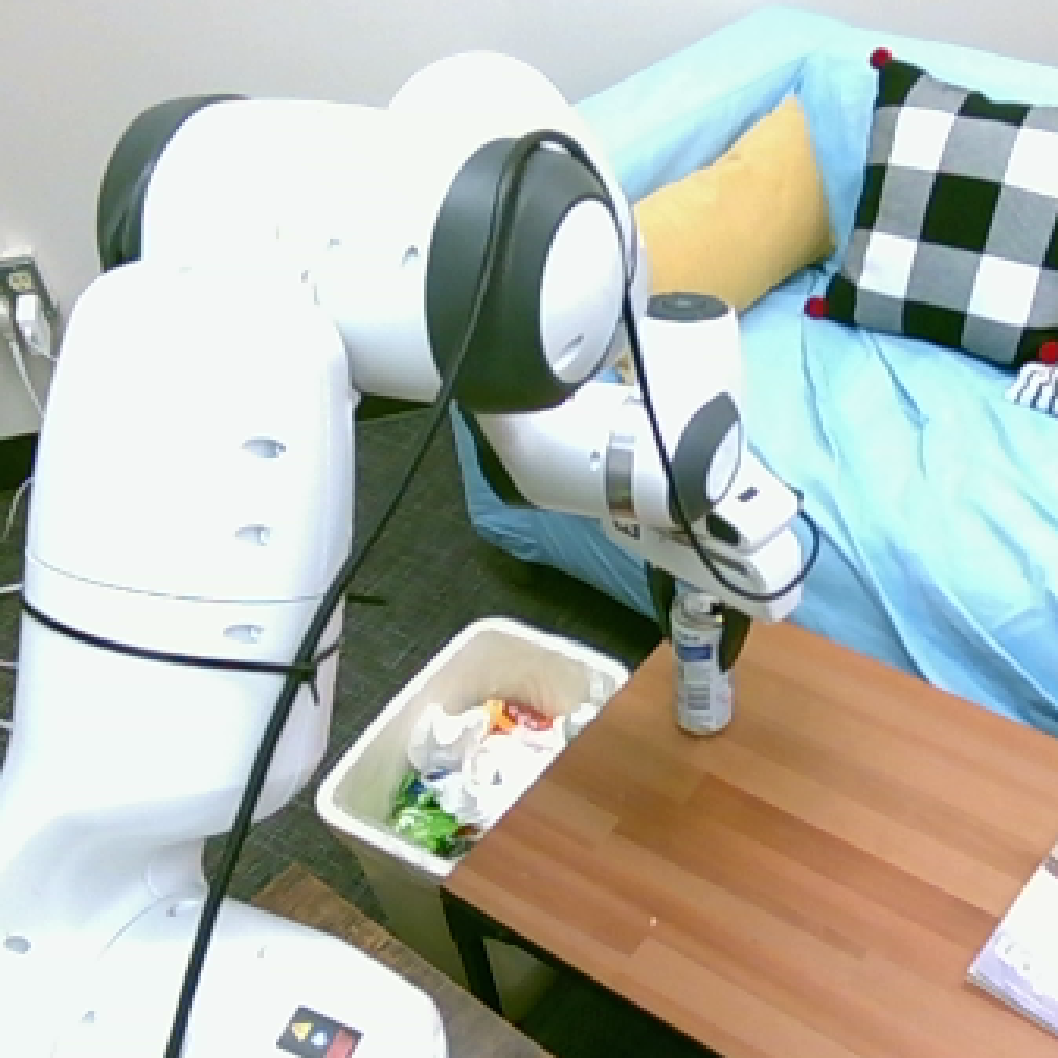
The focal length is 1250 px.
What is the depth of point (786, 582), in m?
0.995
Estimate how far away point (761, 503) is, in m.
0.965
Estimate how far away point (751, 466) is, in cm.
98.7
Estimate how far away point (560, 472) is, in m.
0.865
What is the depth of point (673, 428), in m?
0.841
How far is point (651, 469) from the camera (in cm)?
84.4
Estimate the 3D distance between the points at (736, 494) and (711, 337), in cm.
13.5
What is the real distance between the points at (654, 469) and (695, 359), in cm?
8.9
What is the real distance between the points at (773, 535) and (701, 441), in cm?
15.5
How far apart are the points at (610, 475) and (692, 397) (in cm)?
7.8
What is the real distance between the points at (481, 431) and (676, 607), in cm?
35.2
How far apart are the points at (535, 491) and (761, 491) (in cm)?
18.9
